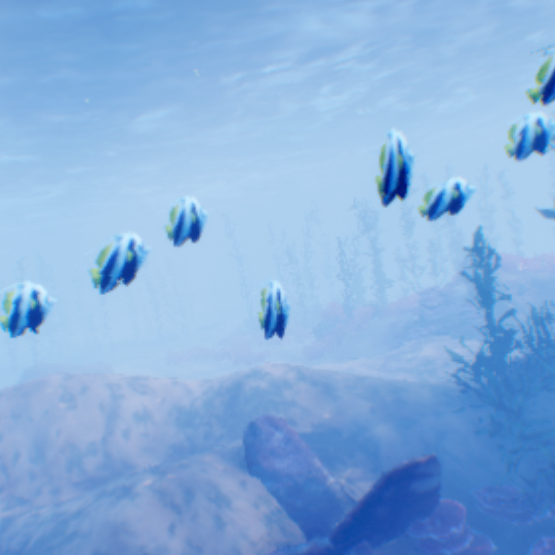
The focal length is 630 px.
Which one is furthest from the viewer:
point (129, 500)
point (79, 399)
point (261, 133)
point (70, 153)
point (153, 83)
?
point (261, 133)

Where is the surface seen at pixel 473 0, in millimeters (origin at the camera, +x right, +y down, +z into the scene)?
(7008, -9953, 23805)

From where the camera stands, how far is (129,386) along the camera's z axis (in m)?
14.2

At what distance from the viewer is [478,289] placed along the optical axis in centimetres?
1262

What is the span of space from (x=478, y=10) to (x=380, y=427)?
19225 mm

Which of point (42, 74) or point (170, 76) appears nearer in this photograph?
point (42, 74)

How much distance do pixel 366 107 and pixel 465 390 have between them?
29.6m

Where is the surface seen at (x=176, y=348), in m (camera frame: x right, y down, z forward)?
(-6.36, 4.49, 38.83)

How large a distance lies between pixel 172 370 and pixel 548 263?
1866cm

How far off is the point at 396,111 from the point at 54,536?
126ft

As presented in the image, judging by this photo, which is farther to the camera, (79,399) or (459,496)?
(79,399)

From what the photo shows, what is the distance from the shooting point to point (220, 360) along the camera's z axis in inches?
1313

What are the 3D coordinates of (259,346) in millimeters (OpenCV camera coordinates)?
(-1110, 4010, 35790)

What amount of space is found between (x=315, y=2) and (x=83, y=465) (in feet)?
52.3

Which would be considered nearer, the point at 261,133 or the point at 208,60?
the point at 208,60

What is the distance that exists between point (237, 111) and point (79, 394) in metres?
23.1

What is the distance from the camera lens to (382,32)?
25328mm

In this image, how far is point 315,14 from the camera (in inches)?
862

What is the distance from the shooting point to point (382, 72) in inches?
1241

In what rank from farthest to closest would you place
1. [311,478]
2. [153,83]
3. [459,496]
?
[153,83]
[459,496]
[311,478]

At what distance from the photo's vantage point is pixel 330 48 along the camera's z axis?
26.0m

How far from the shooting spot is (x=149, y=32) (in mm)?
20415

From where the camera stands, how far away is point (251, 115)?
35337mm
